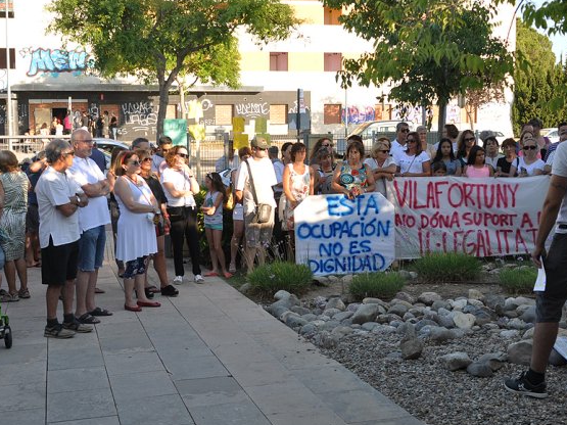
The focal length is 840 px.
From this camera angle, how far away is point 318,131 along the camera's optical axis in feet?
184

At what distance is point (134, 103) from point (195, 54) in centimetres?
1143

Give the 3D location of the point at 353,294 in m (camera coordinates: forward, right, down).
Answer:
(10.29, 0.86, 1.00)

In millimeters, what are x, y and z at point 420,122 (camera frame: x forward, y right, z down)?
(46833, 7633, -5041)

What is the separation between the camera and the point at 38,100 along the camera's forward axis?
175ft

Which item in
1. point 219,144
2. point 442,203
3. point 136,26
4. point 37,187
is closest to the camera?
point 37,187

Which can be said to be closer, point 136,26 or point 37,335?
point 37,335

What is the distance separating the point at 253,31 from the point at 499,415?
119ft

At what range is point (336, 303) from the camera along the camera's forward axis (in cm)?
989

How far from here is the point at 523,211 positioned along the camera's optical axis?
42.5 feet

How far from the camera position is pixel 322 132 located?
55399 millimetres

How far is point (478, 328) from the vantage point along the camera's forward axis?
27.7 feet

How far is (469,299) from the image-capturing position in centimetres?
957

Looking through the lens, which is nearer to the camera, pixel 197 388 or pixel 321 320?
pixel 197 388

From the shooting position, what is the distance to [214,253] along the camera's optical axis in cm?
1232

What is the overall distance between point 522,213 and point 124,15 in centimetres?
2951

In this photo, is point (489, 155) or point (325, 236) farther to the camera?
point (489, 155)

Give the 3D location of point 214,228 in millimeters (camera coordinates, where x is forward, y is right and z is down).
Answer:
(12086, -989, 225)

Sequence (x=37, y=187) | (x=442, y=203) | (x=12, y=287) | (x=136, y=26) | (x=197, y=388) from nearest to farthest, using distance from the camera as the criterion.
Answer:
1. (x=197, y=388)
2. (x=37, y=187)
3. (x=12, y=287)
4. (x=442, y=203)
5. (x=136, y=26)

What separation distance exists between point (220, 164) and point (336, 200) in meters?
4.24

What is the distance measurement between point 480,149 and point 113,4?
28272 mm

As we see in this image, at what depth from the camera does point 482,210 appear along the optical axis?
42.5 feet

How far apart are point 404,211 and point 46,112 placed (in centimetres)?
4453
